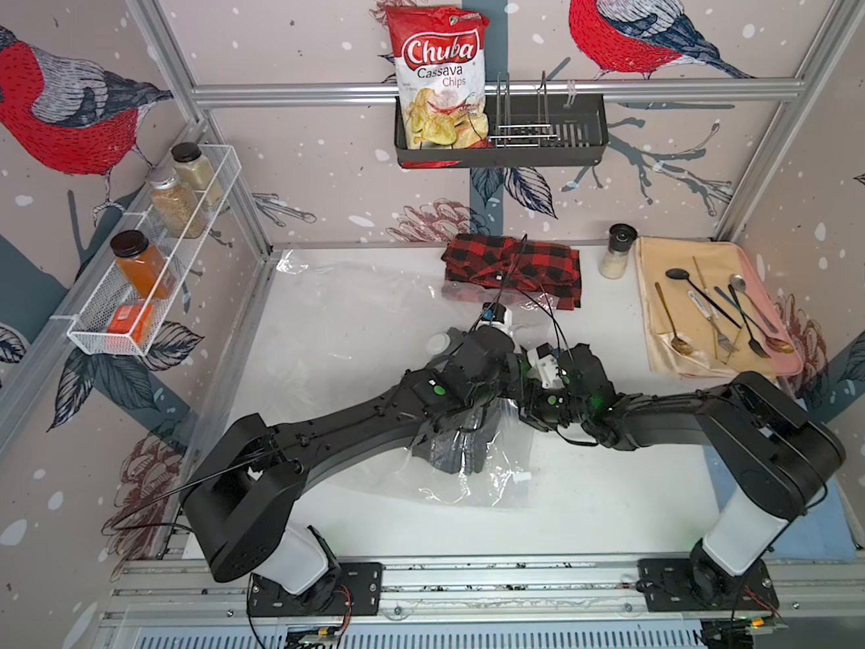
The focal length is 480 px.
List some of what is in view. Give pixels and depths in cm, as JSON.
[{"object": "Chuba cassava chips bag", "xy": [443, 75], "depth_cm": 82.6}, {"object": "iridescent spoon", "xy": [775, 343], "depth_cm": 101.9}, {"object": "white handled fork", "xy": [699, 303], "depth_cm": 109.2}, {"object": "small orange box", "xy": [129, 318], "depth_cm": 68.7}, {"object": "spice jar silver lid", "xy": [179, 207], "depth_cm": 76.9}, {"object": "glass shaker black lid", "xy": [616, 261], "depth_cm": 113.9}]
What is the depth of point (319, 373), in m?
0.984
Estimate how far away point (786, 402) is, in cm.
51.6
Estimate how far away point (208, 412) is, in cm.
99.9
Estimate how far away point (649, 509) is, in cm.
82.5
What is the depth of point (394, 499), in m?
0.842
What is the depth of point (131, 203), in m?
0.803
